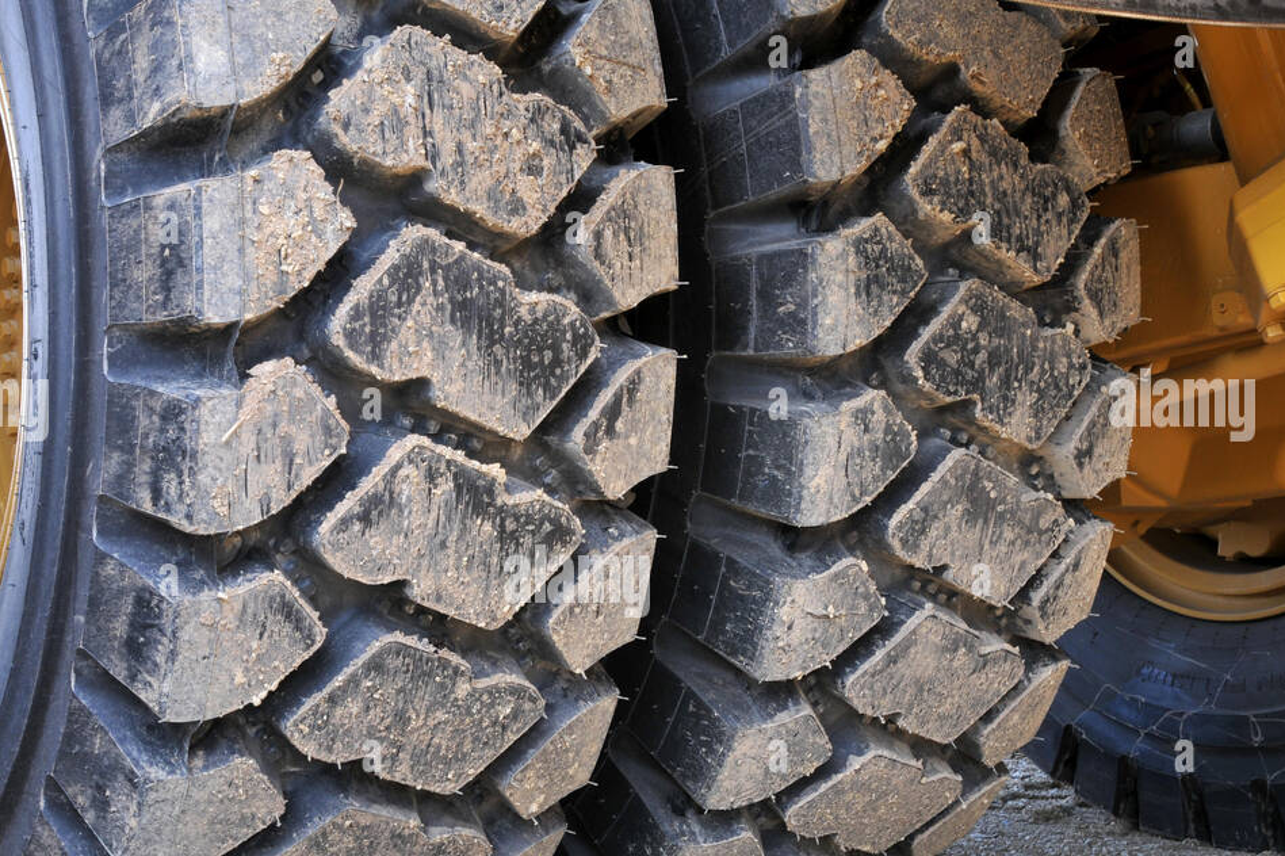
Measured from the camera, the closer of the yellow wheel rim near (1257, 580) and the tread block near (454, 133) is the tread block.
